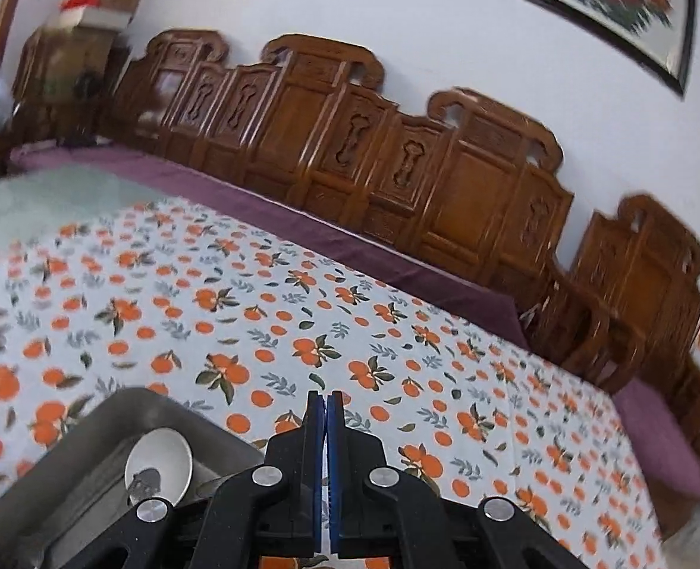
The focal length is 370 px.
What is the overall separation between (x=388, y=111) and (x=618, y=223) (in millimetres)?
949

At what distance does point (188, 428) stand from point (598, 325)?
76.5 cm

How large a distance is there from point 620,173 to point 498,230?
593 millimetres

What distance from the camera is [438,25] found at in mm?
1109

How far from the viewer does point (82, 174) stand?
66.9 centimetres

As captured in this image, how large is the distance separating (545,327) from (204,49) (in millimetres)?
1726

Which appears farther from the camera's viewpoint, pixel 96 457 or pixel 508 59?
pixel 508 59

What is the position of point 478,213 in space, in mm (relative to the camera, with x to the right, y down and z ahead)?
(444, -249, 1199)

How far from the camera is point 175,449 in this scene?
200 millimetres

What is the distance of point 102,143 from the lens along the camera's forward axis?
4.477 feet

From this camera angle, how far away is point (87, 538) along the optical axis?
13.9cm

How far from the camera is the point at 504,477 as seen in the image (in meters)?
0.32

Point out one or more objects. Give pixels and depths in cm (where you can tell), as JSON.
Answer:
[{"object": "white spoon", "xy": [159, 466], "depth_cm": 19.5}, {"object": "tray", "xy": [28, 507]}, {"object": "fork", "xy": [28, 561]}]

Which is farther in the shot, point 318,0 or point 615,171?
point 318,0

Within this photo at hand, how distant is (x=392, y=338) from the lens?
19.38 inches

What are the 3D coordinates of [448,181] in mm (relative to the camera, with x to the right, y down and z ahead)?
(343, -361, 1211)

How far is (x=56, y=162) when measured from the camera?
0.97 metres

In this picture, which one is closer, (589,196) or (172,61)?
(589,196)
